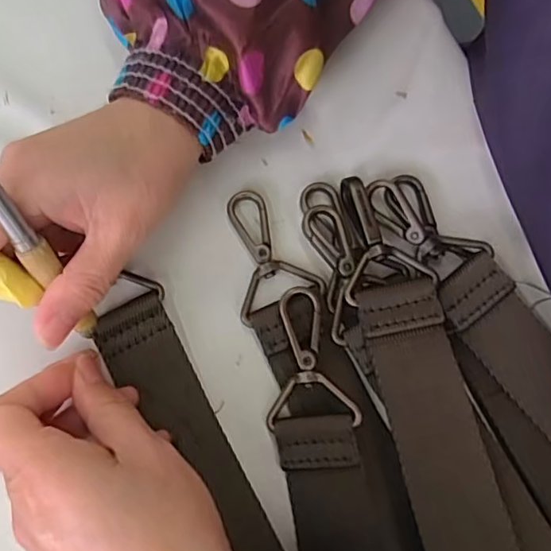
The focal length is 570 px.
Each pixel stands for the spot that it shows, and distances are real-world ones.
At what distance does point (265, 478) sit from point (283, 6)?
20.4 cm

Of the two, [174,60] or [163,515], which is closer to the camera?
[163,515]

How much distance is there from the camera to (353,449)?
25.1cm

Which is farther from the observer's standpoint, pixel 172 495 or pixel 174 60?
pixel 174 60

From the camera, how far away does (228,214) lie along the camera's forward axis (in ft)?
0.913

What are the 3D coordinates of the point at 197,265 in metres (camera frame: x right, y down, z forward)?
(-0.039, -0.005, 0.279)

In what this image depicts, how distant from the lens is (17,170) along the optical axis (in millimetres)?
205

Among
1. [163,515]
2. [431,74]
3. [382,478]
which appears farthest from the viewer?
[431,74]

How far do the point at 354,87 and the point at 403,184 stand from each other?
0.057 metres

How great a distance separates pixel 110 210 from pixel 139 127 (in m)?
0.037

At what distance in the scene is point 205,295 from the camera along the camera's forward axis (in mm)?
276

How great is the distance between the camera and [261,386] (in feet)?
0.896

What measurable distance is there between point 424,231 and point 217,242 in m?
0.099

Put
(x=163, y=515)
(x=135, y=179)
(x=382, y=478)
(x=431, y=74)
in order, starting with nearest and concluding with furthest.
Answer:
(x=163, y=515), (x=135, y=179), (x=382, y=478), (x=431, y=74)

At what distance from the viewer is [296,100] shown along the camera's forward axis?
0.835 ft

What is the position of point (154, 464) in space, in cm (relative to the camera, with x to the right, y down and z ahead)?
(-4.5, 6.9, 21.4)

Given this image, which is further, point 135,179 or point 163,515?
point 135,179

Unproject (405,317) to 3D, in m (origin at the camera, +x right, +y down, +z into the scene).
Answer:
(0.056, 0.017, 0.255)

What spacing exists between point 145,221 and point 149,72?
6.6 centimetres

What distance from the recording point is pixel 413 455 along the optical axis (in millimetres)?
248

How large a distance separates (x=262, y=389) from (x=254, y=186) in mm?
99

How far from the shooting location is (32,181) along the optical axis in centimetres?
20.2

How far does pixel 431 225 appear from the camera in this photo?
0.924 ft
